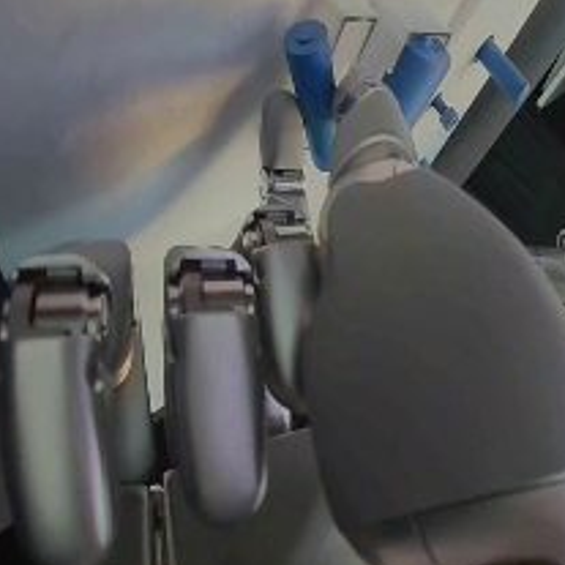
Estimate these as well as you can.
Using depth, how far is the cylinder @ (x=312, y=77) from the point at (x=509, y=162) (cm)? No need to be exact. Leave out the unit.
220
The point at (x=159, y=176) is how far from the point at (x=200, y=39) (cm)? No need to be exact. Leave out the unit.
4
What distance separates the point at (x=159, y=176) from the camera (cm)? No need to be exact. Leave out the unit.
12
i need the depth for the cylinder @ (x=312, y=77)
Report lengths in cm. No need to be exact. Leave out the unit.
11
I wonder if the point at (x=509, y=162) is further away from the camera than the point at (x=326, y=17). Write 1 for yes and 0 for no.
1
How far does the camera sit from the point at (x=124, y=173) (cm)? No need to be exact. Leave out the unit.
11
